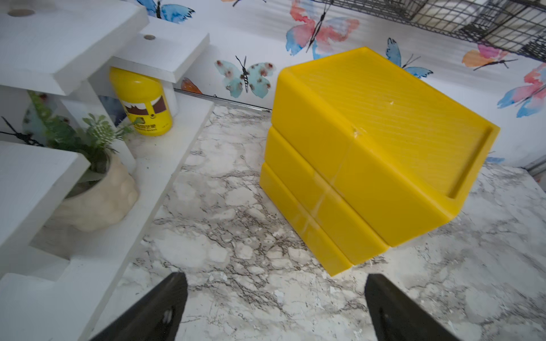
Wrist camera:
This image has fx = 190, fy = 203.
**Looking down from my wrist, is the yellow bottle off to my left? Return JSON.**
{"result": true}

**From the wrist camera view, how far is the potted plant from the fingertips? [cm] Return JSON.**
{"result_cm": 27.4}

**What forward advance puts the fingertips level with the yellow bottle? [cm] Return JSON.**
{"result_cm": 29.1}

